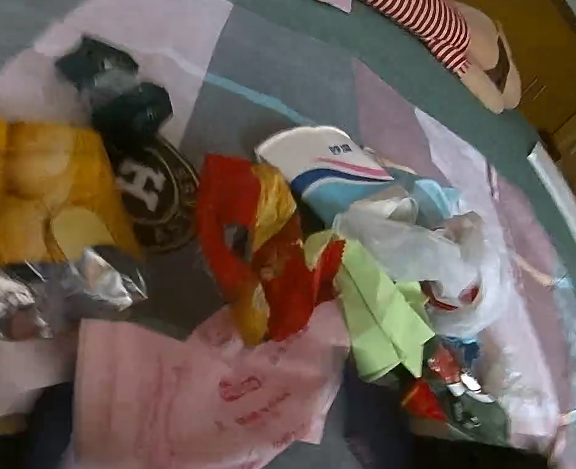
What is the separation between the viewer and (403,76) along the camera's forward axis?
55.5 cm

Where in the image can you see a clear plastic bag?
[453,253]

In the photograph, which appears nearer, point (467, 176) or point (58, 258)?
point (58, 258)

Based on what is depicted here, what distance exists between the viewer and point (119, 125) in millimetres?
160

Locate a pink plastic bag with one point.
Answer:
(206, 414)

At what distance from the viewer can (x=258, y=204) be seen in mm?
115

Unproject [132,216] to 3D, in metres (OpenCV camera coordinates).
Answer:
(-0.075, -0.009, 0.173)

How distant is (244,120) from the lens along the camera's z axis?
263 mm

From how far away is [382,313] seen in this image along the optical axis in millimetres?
148

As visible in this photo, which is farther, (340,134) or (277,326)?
(340,134)

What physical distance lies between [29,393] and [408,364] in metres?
0.156

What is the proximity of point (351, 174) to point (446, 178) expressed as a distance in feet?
0.797

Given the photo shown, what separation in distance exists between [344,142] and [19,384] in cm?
22.9

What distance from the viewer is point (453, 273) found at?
0.585ft

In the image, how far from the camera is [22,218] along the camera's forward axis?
9.6cm

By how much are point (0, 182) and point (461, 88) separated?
0.926 metres

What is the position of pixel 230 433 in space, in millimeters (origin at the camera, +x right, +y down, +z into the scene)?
(-15, 56, 97)

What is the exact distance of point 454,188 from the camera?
387 millimetres

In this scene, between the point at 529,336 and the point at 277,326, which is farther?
the point at 529,336
